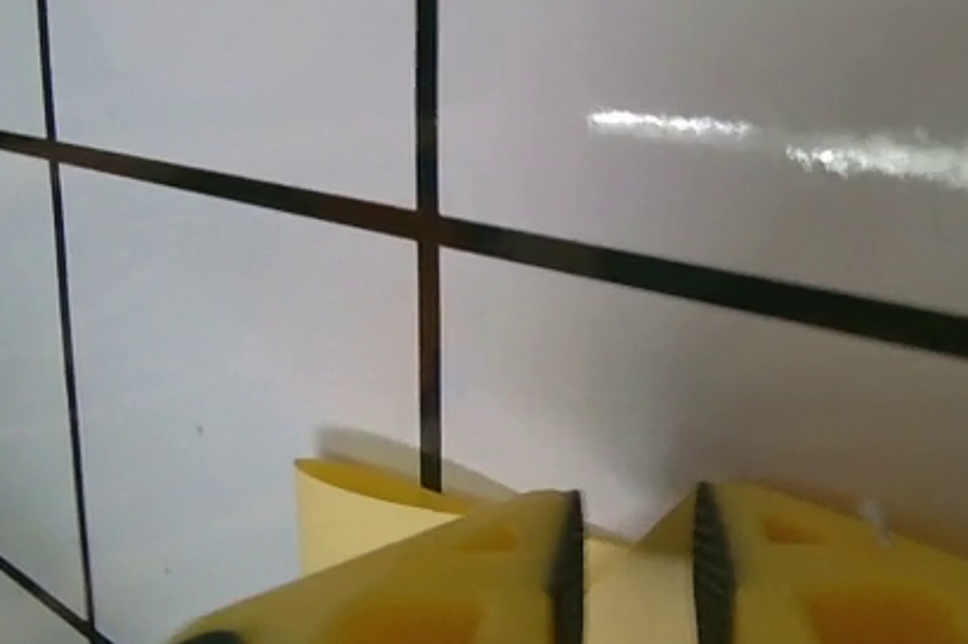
In the approach direction, what's the distance between the fingertips and the paper at x=364, y=498? (in inches) Return JSON. -> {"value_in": 1.1}
The paper at x=364, y=498 sits on which side of the fingers, left or right? Return JSON. -> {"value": "left"}
